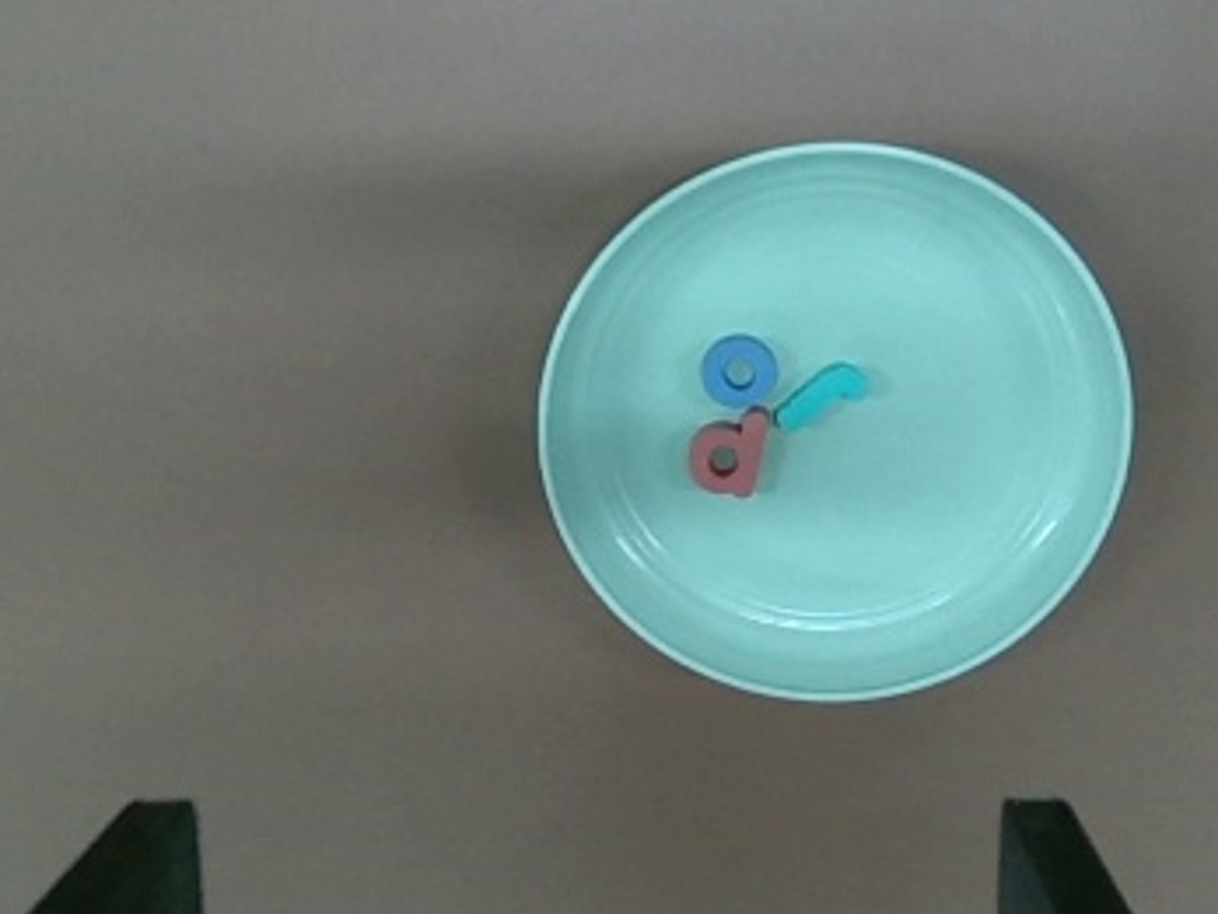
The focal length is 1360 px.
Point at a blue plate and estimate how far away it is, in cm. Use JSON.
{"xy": [915, 527], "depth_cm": 48.2}
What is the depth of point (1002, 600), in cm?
47.6
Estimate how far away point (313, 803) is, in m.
0.524
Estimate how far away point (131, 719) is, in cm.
51.6
